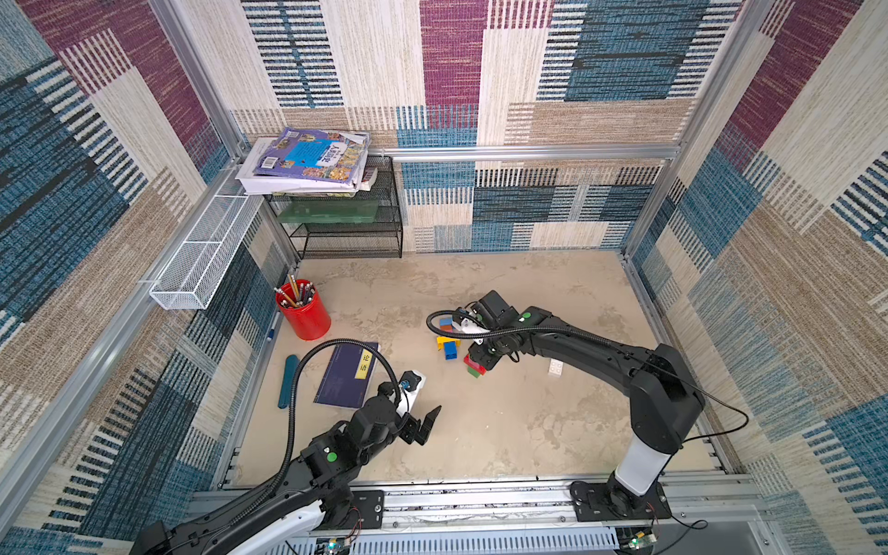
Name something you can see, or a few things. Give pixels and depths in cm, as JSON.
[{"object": "red long lego brick", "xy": [483, 371], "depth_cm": 92.4}, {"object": "black wire shelf rack", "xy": [366, 225], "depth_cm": 117.5}, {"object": "red pencil cup", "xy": [298, 299], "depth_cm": 97.0}, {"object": "white wire mesh basket", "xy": [198, 267], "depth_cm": 73.7}, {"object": "stack of books", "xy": [296, 163], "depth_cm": 80.6}]
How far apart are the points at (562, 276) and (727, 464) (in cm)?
64.4
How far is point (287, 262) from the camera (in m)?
1.237
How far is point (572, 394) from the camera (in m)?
0.913
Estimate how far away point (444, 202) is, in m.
1.117
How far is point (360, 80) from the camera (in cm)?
82.0
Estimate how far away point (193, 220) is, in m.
0.766
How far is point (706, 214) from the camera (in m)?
0.897
